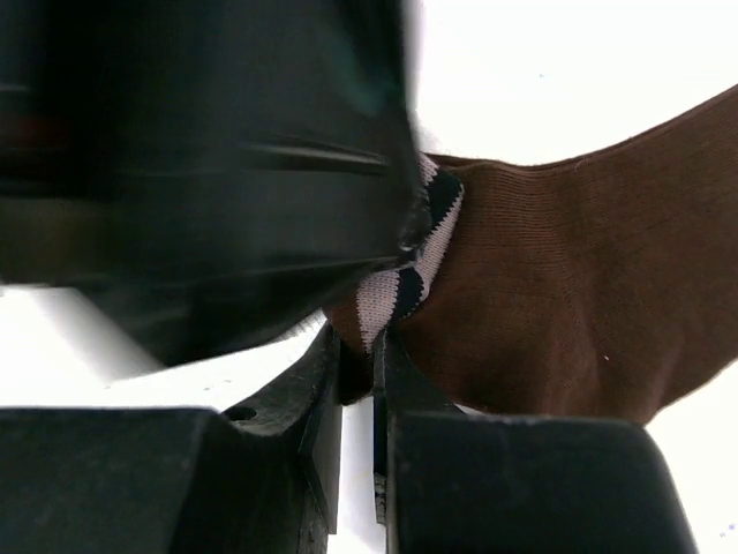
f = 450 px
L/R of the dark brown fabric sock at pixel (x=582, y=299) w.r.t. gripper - right
